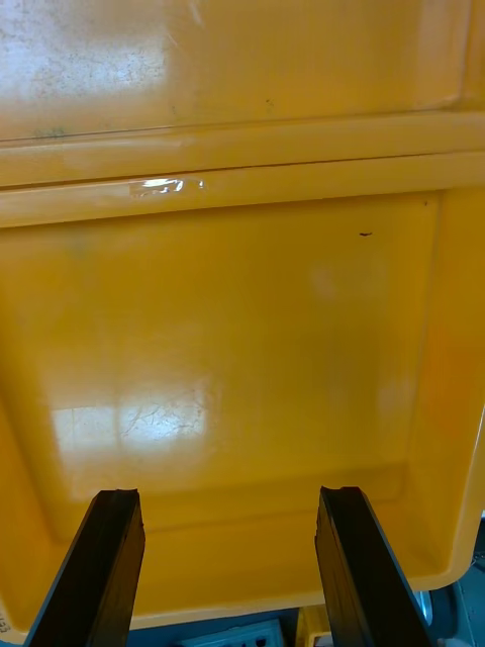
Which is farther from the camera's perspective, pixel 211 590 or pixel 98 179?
pixel 211 590

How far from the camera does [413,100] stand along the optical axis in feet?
0.724

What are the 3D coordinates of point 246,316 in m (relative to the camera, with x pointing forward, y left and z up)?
(0.265, -0.009, -0.002)

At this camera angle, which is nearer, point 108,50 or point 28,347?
point 108,50

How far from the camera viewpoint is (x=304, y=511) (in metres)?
0.341

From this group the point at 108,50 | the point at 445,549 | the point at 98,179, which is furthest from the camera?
the point at 445,549

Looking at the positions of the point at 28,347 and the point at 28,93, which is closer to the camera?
the point at 28,93

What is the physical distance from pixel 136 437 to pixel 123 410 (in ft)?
0.083

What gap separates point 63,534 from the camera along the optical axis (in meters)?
0.330

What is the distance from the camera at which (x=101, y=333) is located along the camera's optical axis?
0.261 meters

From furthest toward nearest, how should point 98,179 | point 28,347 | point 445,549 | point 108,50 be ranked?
point 445,549, point 28,347, point 108,50, point 98,179

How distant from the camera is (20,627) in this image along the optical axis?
281 mm

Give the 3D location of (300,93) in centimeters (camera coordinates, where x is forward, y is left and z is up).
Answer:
(21.5, -3.7, 12.0)

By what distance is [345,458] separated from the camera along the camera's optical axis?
1.053 feet

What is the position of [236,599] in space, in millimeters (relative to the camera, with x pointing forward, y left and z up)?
(293, -3, -214)

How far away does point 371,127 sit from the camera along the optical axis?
6.46 inches

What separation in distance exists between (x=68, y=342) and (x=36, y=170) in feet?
0.427

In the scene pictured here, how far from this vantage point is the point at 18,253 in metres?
0.236

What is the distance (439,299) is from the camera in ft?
0.858

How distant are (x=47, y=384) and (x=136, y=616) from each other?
18.6 cm

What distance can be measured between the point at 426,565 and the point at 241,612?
0.470 feet

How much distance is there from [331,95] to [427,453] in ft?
0.837

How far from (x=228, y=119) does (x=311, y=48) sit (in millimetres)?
56
